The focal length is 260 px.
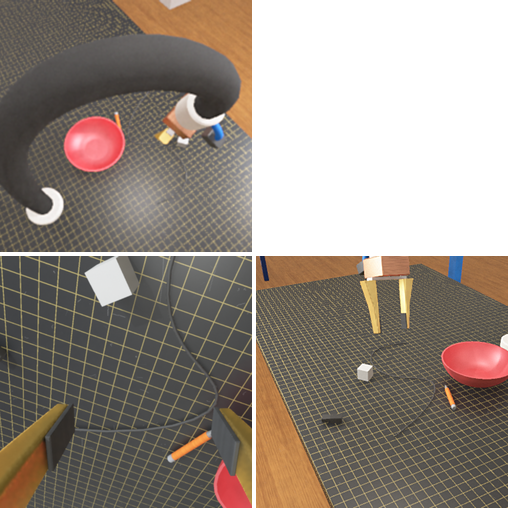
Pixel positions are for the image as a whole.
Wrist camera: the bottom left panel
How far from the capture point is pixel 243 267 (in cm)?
19.2

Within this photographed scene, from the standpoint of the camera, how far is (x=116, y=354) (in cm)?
26.7

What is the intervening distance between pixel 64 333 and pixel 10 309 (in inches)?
2.23

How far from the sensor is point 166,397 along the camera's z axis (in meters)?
0.283

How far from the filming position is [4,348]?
0.301 m

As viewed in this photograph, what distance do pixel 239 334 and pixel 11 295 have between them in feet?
0.701

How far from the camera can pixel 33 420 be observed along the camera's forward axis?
36.3cm

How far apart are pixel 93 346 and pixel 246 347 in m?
0.146

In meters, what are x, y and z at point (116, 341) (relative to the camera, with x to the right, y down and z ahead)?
(-0.009, -0.040, 0.258)

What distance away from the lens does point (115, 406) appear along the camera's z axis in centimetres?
31.1

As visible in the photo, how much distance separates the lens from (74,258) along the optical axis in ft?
0.730

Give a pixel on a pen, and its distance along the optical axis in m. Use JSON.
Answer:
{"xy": [190, 447], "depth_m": 0.305}

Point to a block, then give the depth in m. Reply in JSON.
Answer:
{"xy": [113, 279], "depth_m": 0.197}

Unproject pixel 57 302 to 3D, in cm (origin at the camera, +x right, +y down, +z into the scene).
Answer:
(-6.3, -7.4, 25.1)

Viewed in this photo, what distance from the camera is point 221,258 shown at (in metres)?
0.192

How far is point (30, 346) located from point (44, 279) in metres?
0.077
